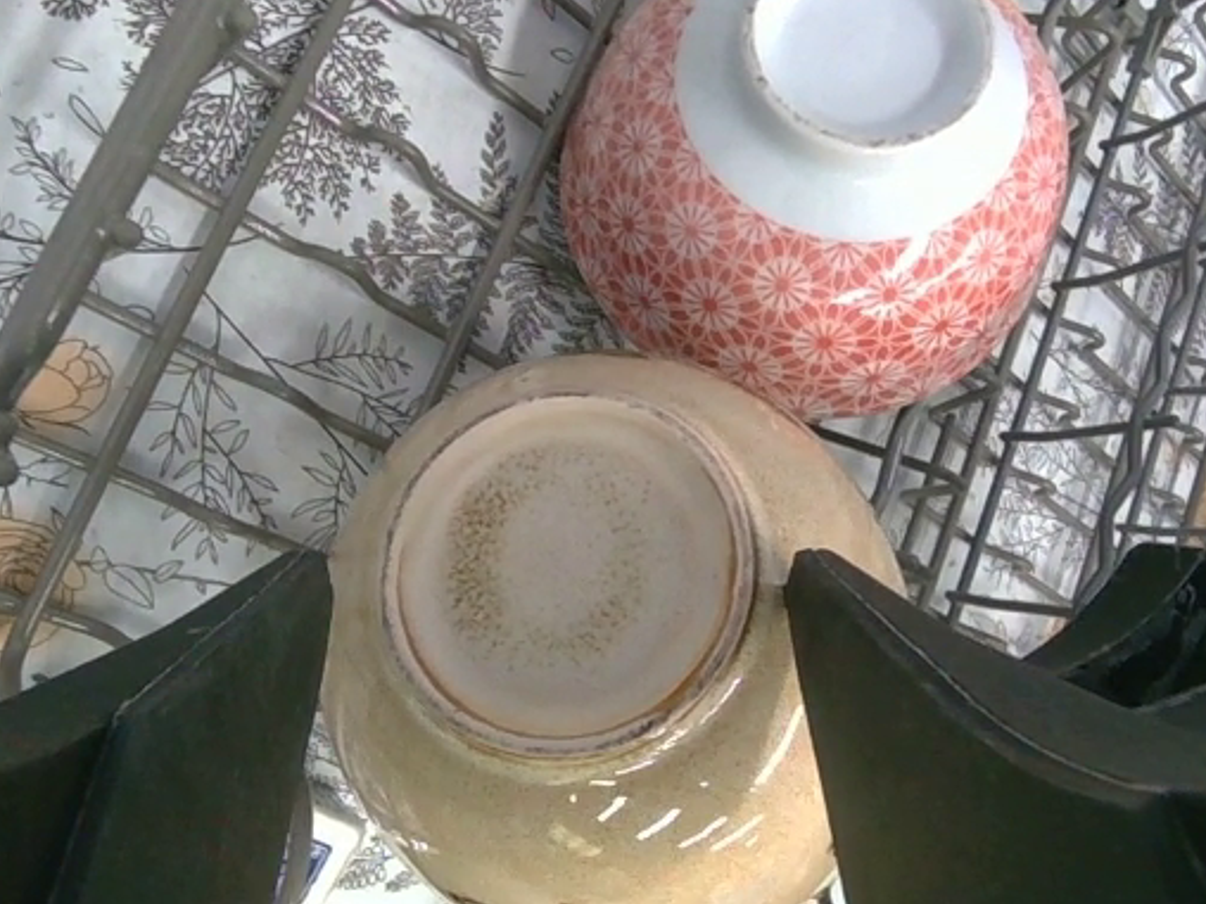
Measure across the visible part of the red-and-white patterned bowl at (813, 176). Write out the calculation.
Physical size ≈ 9.9 cm
Edge pixels: (599, 70), (1042, 254)
Size in pixels = √((1042 - 599)² + (254 - 70)²) = 480 px
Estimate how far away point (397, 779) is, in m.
0.147
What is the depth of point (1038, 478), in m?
0.369
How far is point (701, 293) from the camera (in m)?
0.206
